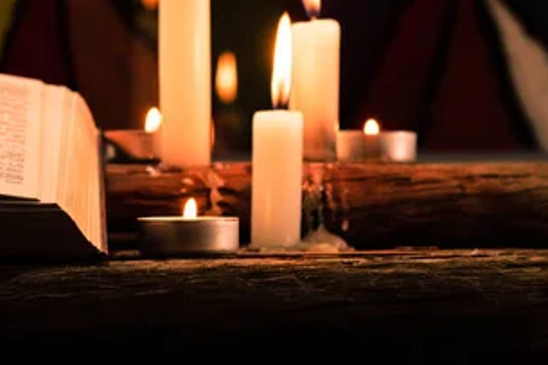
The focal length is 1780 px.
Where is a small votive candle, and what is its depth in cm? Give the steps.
Pixel: (187, 234)
Edges: (139, 236), (238, 232)
Apparent size = √((238 - 139)² + (236 - 232)²) = 99 px
Physical size ≈ 3.9 cm
Distance from the camera = focal length · physical size / apparent size = 1780 · 3.9 / 99 = 70.1 cm
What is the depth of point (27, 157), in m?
0.69
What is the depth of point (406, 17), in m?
1.03
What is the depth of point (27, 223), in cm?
66.6
